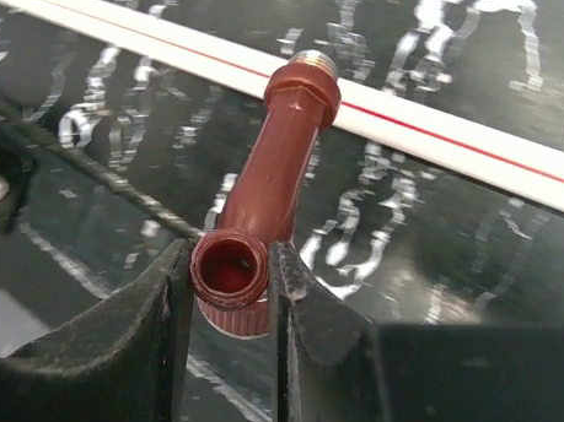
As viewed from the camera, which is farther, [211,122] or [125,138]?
[125,138]

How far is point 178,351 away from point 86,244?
28.8 cm

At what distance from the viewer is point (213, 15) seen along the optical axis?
329mm

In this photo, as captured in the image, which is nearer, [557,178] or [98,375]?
[98,375]

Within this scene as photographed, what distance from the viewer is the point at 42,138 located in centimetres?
39.0

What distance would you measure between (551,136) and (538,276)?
68 mm

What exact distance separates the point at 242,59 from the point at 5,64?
224 mm

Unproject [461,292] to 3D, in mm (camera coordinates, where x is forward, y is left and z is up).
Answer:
(277, -91, -41)

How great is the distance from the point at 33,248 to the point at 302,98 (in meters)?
0.301

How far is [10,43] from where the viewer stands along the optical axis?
40.2cm

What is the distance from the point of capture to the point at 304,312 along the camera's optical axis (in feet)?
0.303

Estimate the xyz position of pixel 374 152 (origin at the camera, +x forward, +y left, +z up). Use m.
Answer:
(0.292, -0.050, 0.032)

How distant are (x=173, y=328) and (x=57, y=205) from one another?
1.035 ft

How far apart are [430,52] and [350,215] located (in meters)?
0.096

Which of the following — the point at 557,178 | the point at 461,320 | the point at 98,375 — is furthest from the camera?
the point at 461,320

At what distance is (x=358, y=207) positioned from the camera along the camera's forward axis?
29.7 centimetres

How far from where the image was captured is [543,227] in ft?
0.857

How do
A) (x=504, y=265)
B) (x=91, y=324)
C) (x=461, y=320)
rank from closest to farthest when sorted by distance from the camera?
(x=91, y=324) → (x=504, y=265) → (x=461, y=320)

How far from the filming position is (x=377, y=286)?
0.294m

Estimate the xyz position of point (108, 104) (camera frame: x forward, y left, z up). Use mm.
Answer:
(364, 121, 74)

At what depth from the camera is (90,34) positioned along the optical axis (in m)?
0.350

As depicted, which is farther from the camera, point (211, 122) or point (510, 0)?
point (211, 122)

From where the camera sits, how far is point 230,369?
33.3cm
